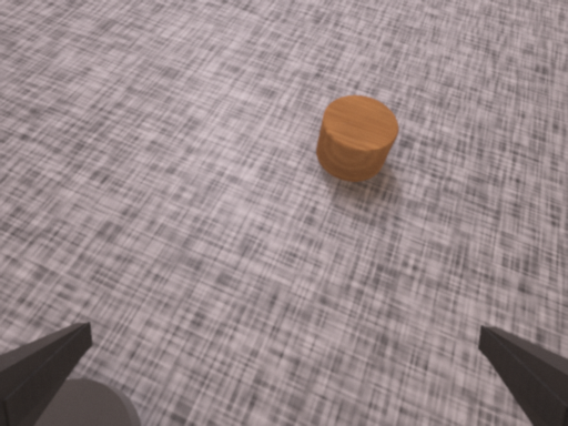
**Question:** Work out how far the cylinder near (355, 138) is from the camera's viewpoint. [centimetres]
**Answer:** Roughly 21.5 centimetres.

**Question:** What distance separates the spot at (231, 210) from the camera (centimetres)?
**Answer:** Around 22.2 centimetres.

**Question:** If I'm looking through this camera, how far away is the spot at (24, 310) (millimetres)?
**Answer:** It's 186 millimetres away.

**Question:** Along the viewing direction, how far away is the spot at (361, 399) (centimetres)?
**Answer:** Roughly 17.6 centimetres.

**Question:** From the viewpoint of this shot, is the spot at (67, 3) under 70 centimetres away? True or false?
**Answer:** True.

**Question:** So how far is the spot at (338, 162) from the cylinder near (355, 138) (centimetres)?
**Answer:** approx 1.8 centimetres

